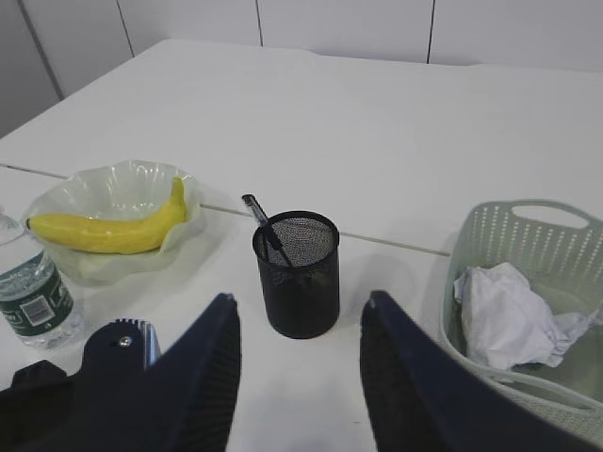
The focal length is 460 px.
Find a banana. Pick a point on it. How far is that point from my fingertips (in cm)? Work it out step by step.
Where the fingertips would meet: at (298, 305), depth ~ 12.1 cm
Banana: at (73, 231), depth ~ 56.4 cm
Forward = object depth - fingertip depth = 56.4 - 12.1 = 44.3 cm
Right of the fingertips ~ -27.6 cm
Down from the fingertips ~ 0.2 cm
Straight-line distance = sqrt(forward**2 + right**2 + down**2) = sqrt(44.3**2 + (-27.6)**2 + 0.2**2) = 52.2 cm
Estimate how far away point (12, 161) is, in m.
0.794
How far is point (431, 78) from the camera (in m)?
0.938
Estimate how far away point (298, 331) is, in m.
0.463
